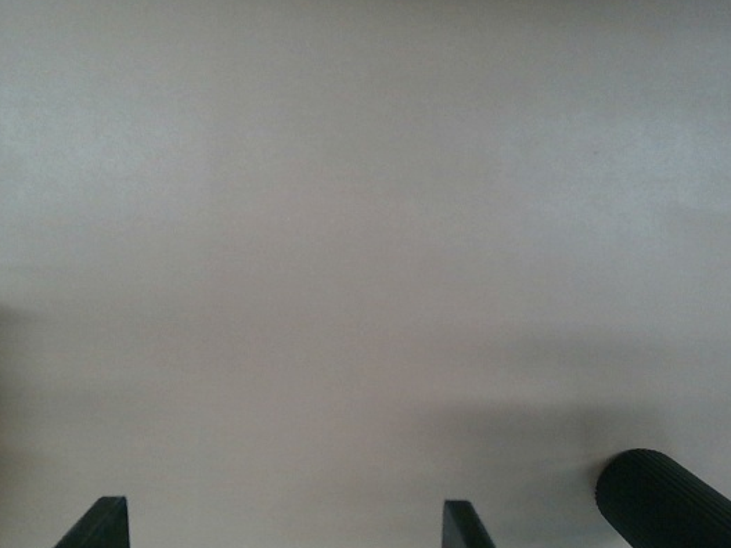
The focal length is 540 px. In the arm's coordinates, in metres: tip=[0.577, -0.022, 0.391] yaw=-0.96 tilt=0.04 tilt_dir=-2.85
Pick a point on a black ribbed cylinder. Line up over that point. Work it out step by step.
Black ribbed cylinder: at (699, 541)
Spot straight below the gripper: (316, 316)
Offset right in the picture ≈ 0.312 m
Offset up in the picture ≈ -0.167 m
Picture right, in the arm's axes = (cos(yaw), sin(yaw)) = (cos(-0.96), sin(-0.96)) = (0.574, -0.819)
Picture up, in the arm's axes = (-sin(yaw), cos(yaw)) = (0.819, 0.574)
Move = offset right × picture right + offset up × picture up = 0.312 × (0.574, -0.819) + (-0.167) × (0.819, 0.574) = (0.042, -0.351) m
New position = tip + move = (0.577, -0.022) + (0.042, -0.351) = (0.619, -0.373) m
Distance to move = √(0.042² + (-0.351)²) = 0.354 m
Lined up to begin with (within 0.02 m)? 0.354 ≥ 0.02, so no
